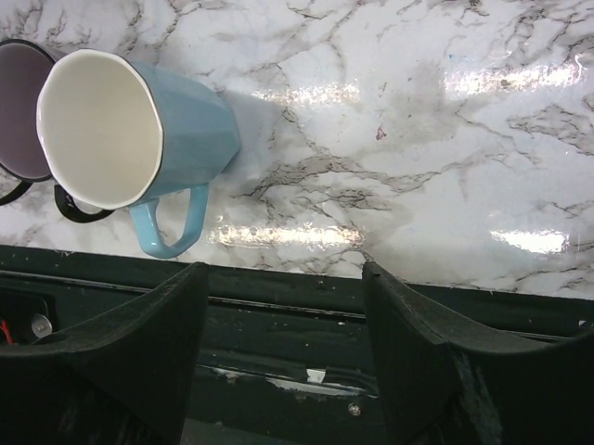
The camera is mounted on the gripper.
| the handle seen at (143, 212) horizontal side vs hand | Left. |
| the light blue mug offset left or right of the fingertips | 9 cm to the left. |
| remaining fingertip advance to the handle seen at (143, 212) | 6 cm. |
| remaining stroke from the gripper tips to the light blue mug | 10 cm. |
